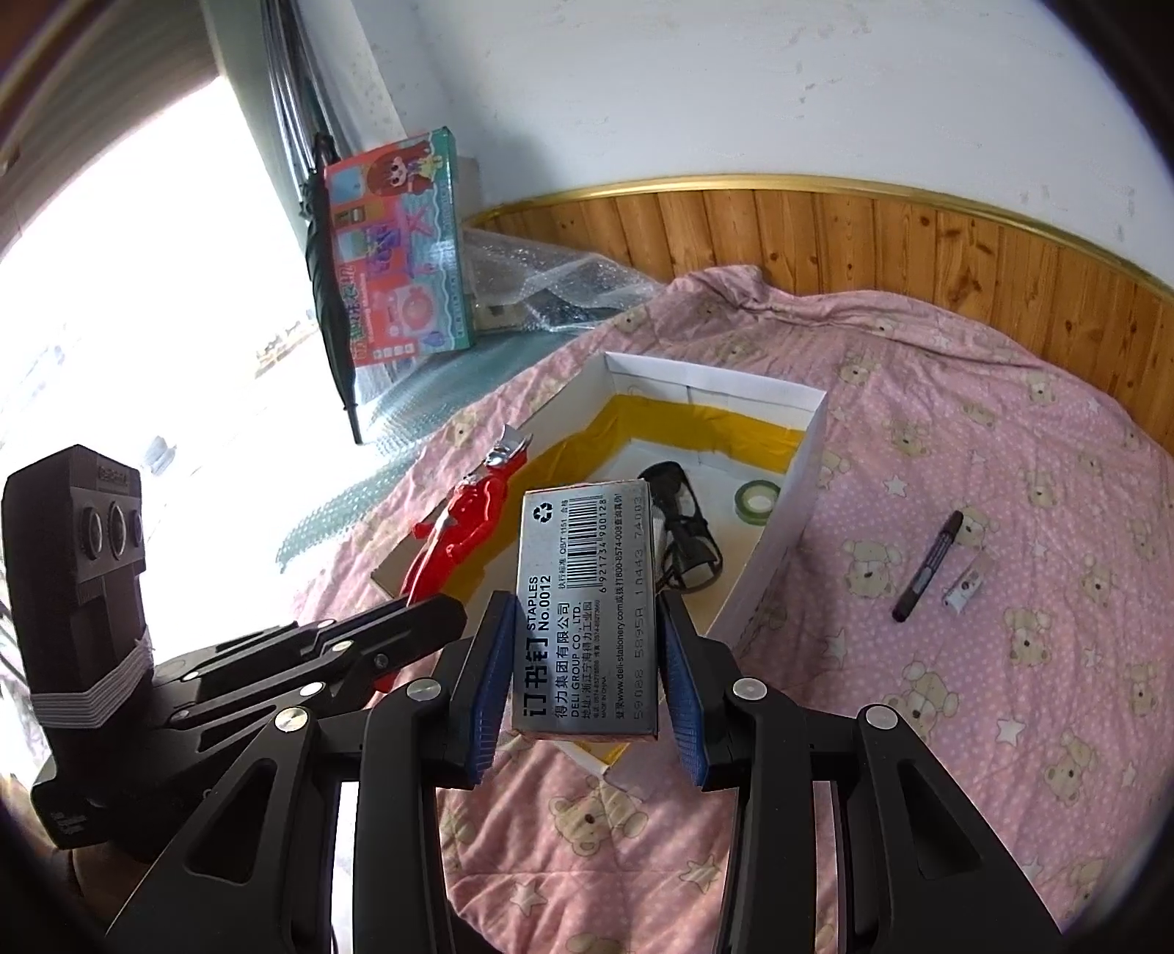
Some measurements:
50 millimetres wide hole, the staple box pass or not yes
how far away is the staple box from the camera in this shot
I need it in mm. 111
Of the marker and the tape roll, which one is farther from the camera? tape roll
